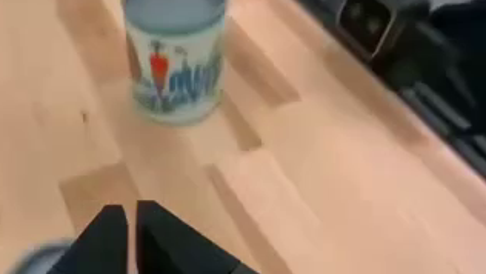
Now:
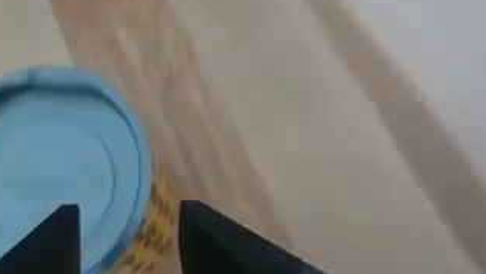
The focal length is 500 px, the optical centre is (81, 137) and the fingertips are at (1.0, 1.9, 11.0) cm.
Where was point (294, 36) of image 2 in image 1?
[222, 234]
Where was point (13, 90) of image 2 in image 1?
[42, 253]
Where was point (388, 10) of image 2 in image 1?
[279, 225]
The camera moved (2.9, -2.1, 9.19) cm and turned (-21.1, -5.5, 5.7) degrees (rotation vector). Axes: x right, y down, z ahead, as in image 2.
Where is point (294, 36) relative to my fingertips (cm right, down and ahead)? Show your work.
Same point in image 1: (222, 234)
Lens distortion: small, but the parallax is too slight for a reliable depth
Depth by eye ≈ 17.4 cm
Right of the camera = (x - centre x) * depth / focal length = (294 - 81) * 17.4 / 500 = 7.4 cm
Down from the camera = (y - centre y) * depth / focal length = (36 - 137) * 17.4 / 500 = -3.5 cm
From the fingertips = (right, down, depth) - fingertips = (7.4, -3.5, 17.4) - (1.0, 1.9, 11.0) = (6.4, -5.4, 6.4) cm
Between the fingers? no
